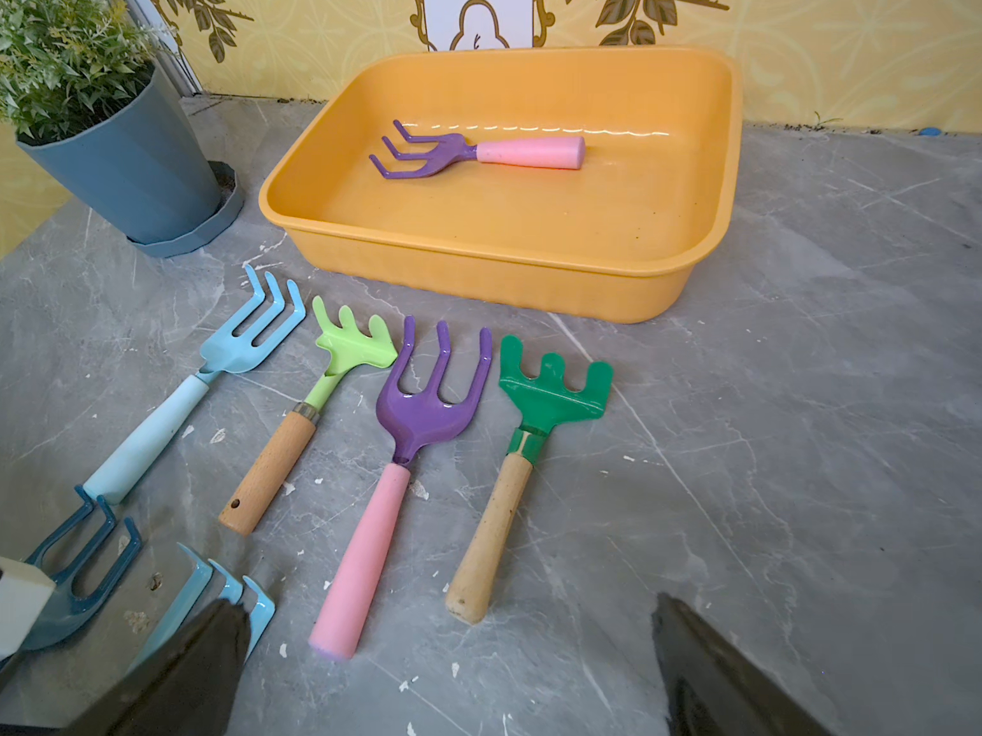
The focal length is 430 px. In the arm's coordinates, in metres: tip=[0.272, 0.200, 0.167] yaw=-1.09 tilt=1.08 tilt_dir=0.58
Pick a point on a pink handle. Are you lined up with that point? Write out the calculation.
Pink handle: pixel (349, 598)
Where the gripper would land if lowered vertically: (492, 666)
Gap right in the picture ~ -0.075 m
Gap up in the picture ~ 0.029 m
Picture right, in the arm's axes = (cos(yaw), sin(yaw)) = (cos(-1.09), sin(-1.09)) = (0.462, -0.887)
Picture up, in the arm's axes = (-sin(yaw), cos(yaw)) = (0.887, 0.462)
Move = gap right * picture right + gap up * picture up = -0.075 * (0.462, -0.887) + 0.029 * (0.887, 0.462) = (-0.009, 0.080) m
Goal = tip + move = (0.272, 0.200) + (-0.009, 0.080) = (0.263, 0.280) m
Distance to move = sqrt((-0.009)**2 + 0.080**2) = 0.081 m
Lined up (within 0.02 m)? 0.081 >= 0.02, so no
